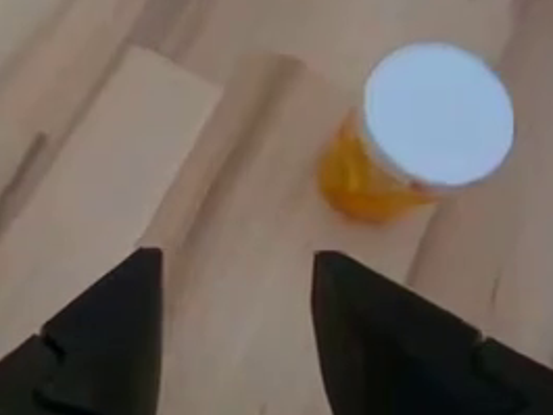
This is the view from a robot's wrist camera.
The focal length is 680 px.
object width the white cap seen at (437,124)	4.5cm
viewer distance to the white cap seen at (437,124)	19.7cm
